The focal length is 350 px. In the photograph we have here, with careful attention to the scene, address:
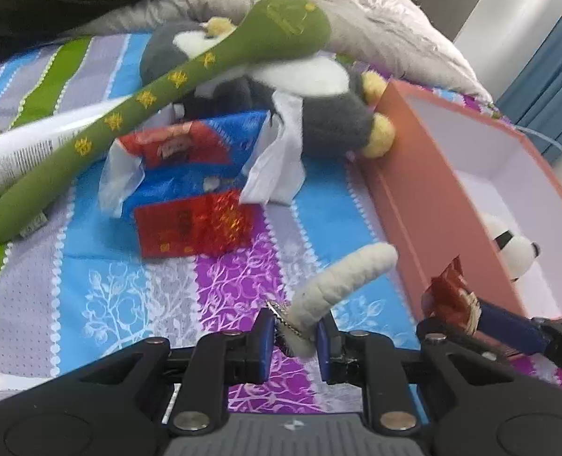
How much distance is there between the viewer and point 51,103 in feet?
1.11

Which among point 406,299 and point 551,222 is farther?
point 551,222

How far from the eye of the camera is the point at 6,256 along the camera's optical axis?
233 millimetres

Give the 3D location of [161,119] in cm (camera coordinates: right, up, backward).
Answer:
(-12.4, 11.2, -33.5)

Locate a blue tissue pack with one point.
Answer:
[212,152]

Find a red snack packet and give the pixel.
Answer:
(445, 290)

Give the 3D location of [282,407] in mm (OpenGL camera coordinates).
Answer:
(0, -129, -230)

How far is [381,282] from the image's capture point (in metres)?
0.33

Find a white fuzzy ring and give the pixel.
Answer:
(343,282)

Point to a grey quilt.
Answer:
(367, 11)

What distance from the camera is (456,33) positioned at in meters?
1.57

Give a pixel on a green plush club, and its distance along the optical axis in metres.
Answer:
[155, 96], 0.297 metres

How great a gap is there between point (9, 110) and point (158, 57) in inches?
7.82

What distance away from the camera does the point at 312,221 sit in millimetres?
372

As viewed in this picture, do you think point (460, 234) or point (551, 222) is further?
point (551, 222)

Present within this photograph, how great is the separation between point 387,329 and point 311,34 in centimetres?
32.8

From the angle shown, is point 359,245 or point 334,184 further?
point 334,184

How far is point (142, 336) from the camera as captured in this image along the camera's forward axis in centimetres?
24.0

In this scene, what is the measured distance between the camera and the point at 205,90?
1.158ft

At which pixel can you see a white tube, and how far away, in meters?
(30, 147), 0.254 meters

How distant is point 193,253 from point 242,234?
4.5 centimetres

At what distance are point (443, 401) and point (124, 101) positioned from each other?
328 mm

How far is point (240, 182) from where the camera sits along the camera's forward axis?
31.4cm
